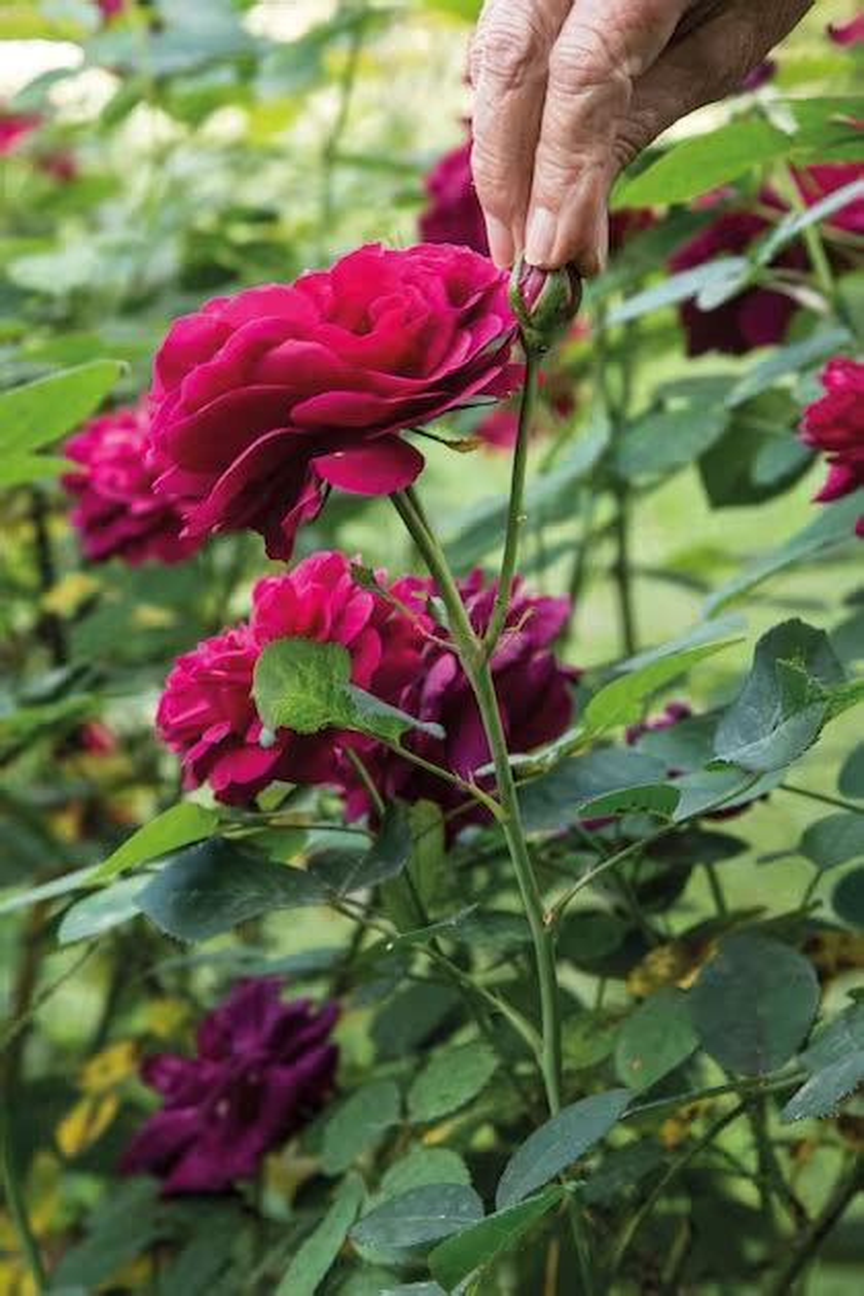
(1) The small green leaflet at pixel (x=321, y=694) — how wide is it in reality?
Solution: 2.1 cm
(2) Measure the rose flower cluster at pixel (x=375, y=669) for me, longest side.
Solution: 9.9 cm
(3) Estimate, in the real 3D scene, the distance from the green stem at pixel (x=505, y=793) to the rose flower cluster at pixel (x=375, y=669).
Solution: 6.2 cm
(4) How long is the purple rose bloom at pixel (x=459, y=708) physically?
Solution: 7.6 cm
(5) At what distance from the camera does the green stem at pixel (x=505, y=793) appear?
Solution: 67.0 cm
